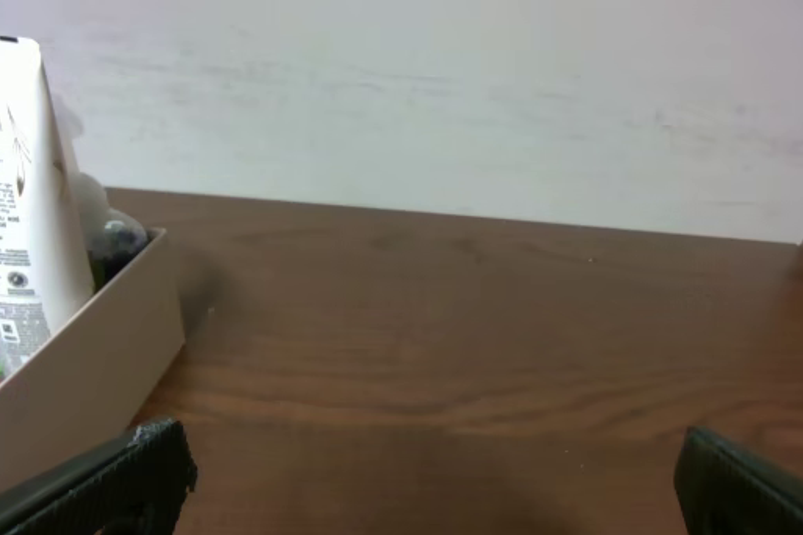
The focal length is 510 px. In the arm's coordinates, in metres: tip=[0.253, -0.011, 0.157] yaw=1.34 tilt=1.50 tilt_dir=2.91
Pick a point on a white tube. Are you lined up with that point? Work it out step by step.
White tube: pixel (0, 190)
Where the gripper would land if lowered vertically: below the image
Offset right in the image ≈ -0.183 m
Offset up in the image ≈ 0.139 m
Image right, in the arm's axes = (cos(yaw), sin(yaw)) = (cos(1.34), sin(1.34)) = (0.229, 0.973)
Image up, in the arm's axes = (-sin(yaw), cos(yaw)) = (-0.973, 0.229)
Move = offset right × image right + offset up × image up = -0.183 × (0.229, 0.973) + 0.139 × (-0.973, 0.229) = (-0.177, -0.146) m
New position = tip + move = (0.253, -0.011) + (-0.177, -0.146) = (0.076, -0.157) m
Distance to move = √((-0.177)² + (-0.146)²) = 0.229 m
Lined up (within 0.02 m)? 0.229 ≥ 0.02, so no
